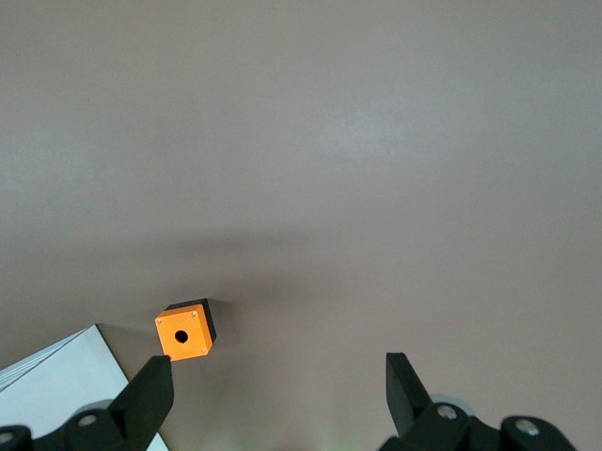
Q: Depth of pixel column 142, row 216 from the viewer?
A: The depth is 24.9 in.
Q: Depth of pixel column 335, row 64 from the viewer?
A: The depth is 23.2 in.
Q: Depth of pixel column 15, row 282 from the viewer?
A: The depth is 25.6 in.
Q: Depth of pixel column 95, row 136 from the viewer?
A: The depth is 24.2 in.
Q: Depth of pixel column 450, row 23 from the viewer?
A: The depth is 22.7 in.
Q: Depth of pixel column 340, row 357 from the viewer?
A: The depth is 26.1 in.
